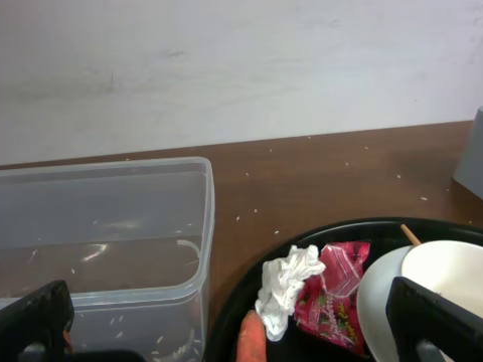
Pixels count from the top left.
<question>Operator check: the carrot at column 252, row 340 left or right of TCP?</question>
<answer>right</answer>
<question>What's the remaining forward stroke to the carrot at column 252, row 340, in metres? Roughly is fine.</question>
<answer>0.10 metres</answer>
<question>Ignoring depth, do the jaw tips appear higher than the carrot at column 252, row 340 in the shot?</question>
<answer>yes</answer>
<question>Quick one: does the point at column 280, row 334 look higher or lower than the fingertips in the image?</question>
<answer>lower</answer>
